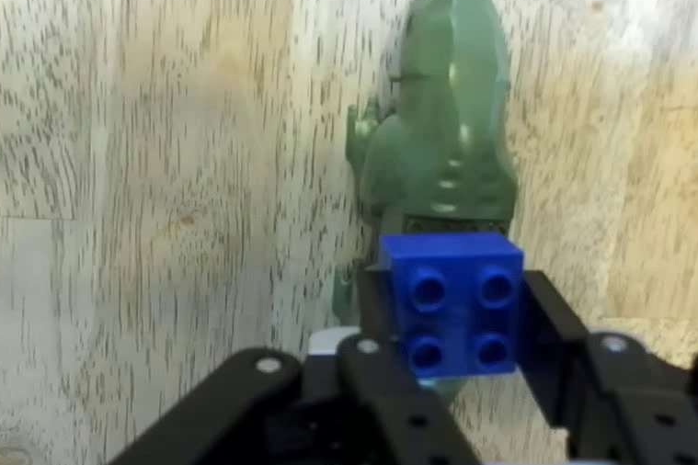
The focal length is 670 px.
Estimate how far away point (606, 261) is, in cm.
25.9
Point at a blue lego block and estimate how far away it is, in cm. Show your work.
Location: (451, 301)
Endpoints: (450, 233), (455, 377)
Size in pixels = √((455 - 450)² + (377 - 233)²) = 144 px
Real size ≈ 3.6 cm
Depth = focal length · real size / size in pixels = 670 · 3.6 / 144 = 16.8 cm
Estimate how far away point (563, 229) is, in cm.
25.2
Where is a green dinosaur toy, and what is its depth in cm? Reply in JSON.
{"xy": [451, 118], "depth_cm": 18.2}
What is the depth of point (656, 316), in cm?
26.9
